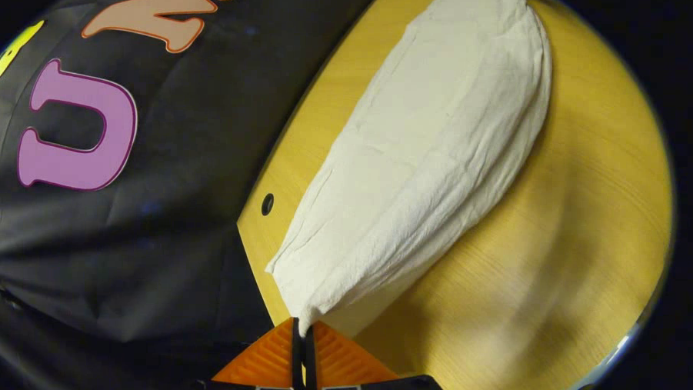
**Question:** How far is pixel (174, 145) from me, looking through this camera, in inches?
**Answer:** From where the picture was taken, pixel (174, 145) is about 16.5 inches away.

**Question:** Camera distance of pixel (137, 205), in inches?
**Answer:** Pixel (137, 205) lies at roughly 15.5 inches from the camera.

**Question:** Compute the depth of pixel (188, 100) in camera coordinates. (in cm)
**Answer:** Relative to the camera, pixel (188, 100) sits at a depth of 39.8 centimetres.

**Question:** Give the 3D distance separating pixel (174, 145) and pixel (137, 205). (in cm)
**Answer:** The straight-line distance between pixel (174, 145) and pixel (137, 205) is 17.7 centimetres.

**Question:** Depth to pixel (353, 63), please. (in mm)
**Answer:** In this image, the depth of pixel (353, 63) is roughly 465 millimetres.

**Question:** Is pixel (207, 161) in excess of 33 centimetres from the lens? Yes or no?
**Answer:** yes

